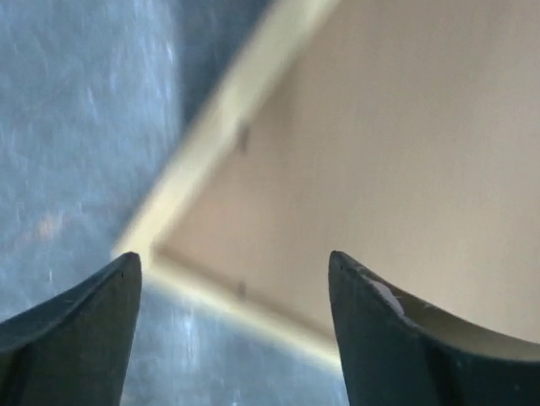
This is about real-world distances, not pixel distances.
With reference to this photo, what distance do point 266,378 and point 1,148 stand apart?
0.735 feet

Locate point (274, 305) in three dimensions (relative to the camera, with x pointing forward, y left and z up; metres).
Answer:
(0.252, -0.002, -0.063)

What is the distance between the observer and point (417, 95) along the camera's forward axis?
0.596 feet

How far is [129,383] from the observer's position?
0.976ft

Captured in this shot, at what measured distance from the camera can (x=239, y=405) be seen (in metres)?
0.314

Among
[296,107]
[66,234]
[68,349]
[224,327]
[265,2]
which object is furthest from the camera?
[224,327]

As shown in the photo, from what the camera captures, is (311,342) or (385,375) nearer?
(385,375)

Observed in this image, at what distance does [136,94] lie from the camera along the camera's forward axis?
17.6 cm

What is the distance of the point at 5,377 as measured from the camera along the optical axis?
59mm

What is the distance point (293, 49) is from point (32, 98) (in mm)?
116

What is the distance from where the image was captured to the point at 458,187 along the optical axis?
0.683ft

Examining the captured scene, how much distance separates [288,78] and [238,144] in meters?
0.037

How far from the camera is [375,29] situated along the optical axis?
166 millimetres

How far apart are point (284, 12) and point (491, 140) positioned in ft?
0.361

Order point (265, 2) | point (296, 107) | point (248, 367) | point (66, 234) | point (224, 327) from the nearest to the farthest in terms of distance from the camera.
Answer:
point (265, 2)
point (296, 107)
point (66, 234)
point (224, 327)
point (248, 367)

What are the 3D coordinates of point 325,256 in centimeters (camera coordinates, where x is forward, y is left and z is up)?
(23.1, -3.0, -2.9)

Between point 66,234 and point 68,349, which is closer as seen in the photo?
point 68,349

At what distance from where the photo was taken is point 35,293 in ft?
0.793

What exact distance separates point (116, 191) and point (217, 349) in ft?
0.438

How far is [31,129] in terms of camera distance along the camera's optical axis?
183 mm

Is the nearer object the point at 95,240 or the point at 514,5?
the point at 514,5

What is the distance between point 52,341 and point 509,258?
235 millimetres

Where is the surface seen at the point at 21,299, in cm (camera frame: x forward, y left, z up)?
(24.4, 15.5, -6.0)
